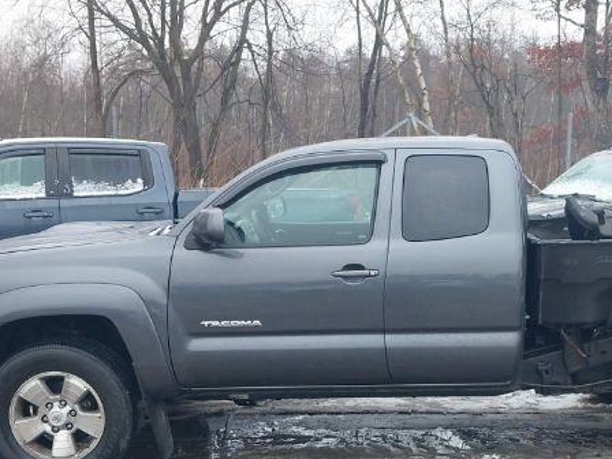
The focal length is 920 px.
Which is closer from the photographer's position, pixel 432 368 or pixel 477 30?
pixel 432 368

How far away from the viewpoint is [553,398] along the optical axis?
22.4 ft

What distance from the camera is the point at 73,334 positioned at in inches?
211

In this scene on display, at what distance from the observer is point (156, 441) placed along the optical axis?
5.58 metres

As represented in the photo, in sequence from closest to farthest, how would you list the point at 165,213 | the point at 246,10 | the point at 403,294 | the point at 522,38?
the point at 403,294 < the point at 165,213 < the point at 246,10 < the point at 522,38

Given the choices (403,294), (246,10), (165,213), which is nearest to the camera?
(403,294)

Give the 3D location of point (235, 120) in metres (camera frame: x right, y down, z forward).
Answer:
(-1.86, -2.91, 25.23)

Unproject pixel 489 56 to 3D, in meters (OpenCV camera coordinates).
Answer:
(4.95, -4.66, 24.58)

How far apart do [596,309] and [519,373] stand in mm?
570

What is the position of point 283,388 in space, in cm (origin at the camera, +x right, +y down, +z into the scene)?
(-12, 89, 513)

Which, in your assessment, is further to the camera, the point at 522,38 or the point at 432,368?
the point at 522,38

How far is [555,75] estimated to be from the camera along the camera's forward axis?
24085mm

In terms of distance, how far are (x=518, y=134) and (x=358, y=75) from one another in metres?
6.14

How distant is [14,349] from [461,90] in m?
22.8

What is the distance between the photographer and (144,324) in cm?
509

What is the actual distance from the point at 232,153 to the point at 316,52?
13.6 feet

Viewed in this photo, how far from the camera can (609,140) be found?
2127cm

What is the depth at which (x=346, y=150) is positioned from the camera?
5283mm

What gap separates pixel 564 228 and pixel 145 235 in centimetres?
287

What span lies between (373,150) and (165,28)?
17.1 meters

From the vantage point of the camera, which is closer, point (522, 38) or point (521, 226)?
point (521, 226)

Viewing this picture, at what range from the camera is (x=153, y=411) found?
208 inches

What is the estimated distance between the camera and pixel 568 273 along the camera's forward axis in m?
4.97
